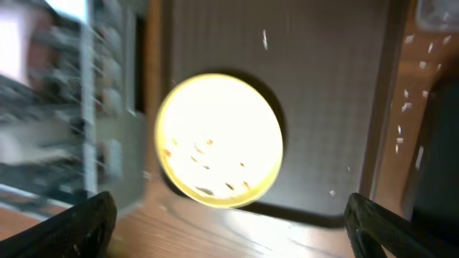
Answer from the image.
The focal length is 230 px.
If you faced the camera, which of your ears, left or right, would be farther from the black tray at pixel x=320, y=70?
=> Right
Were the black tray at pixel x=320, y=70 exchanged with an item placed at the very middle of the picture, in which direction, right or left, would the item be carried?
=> Right
